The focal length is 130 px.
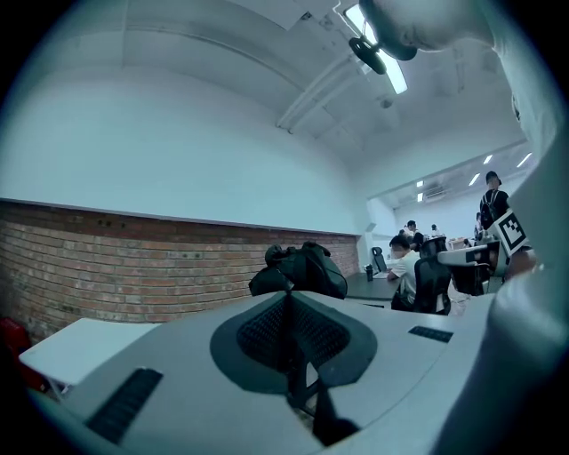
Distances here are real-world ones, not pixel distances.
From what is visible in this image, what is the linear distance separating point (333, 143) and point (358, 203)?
4.016 ft

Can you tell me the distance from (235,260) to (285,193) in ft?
2.575

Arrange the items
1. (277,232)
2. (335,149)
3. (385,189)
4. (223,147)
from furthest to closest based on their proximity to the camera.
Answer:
(335,149) → (385,189) → (277,232) → (223,147)

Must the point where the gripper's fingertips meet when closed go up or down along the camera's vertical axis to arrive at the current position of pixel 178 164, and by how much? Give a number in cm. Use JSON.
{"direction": "up", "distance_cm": 48.1}

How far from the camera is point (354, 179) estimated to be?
248.6cm

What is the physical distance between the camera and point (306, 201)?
1481 millimetres

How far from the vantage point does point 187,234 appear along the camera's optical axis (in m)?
0.799

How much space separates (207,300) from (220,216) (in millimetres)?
597

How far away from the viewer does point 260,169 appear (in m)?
1.169

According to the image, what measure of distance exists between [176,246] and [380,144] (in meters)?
3.384

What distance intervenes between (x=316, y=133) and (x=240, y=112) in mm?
1290

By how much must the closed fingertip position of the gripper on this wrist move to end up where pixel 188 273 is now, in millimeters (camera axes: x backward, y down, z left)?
(-640, 253, 650)

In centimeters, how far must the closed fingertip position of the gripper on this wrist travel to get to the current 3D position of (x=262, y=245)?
106.7

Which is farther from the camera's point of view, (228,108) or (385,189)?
(385,189)

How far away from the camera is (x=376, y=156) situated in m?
2.149

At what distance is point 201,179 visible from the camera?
82.7 cm

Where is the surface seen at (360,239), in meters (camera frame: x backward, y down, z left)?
(-2.284, 0.231, -1.386)

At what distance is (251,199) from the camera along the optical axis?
3.454ft

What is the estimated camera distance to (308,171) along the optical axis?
1635 mm

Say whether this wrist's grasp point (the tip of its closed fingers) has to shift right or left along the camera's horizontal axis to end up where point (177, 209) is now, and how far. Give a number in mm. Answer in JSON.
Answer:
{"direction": "left", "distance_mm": 682}

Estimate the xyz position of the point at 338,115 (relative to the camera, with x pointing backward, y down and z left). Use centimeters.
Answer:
(-154.9, -163.7, -77.3)

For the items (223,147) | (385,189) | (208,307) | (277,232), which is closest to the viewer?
(208,307)

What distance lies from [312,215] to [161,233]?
4.556 ft

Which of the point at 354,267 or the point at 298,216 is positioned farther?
the point at 354,267

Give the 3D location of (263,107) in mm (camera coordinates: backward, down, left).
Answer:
(-1350, -1515, 272)

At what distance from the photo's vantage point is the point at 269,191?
1.186 meters

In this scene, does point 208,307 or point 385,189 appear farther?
point 385,189
